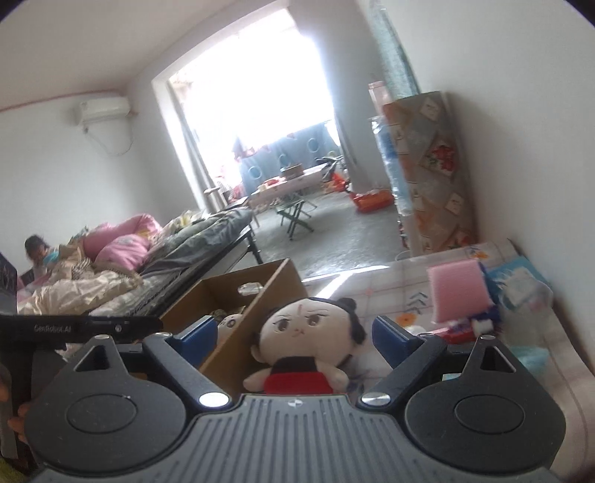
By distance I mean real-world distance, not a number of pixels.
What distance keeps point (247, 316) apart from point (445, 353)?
37.1 centimetres

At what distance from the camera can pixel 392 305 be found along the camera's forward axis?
475 millimetres

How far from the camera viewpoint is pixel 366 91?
2169 mm

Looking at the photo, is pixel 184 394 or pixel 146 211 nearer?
pixel 184 394

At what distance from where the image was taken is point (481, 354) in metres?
0.069

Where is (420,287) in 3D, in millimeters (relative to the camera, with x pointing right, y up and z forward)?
(232, -62, 486)

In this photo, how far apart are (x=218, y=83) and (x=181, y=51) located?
109.9 centimetres

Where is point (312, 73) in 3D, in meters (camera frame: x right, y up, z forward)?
(0.204, 2.438, 3.163)

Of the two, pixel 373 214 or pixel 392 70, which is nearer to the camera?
pixel 392 70

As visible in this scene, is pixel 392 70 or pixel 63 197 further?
pixel 63 197

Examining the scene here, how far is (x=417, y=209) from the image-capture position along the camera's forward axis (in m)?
0.839

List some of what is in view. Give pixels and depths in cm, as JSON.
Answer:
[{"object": "cardboard box", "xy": [275, 282], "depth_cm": 50.9}]

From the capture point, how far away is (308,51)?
2.219 meters

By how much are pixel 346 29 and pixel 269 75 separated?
5.427 feet

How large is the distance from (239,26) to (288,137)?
182.5 cm

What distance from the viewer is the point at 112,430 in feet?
0.130

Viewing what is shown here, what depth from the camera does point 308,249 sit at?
211.6cm

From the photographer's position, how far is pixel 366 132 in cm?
235.1
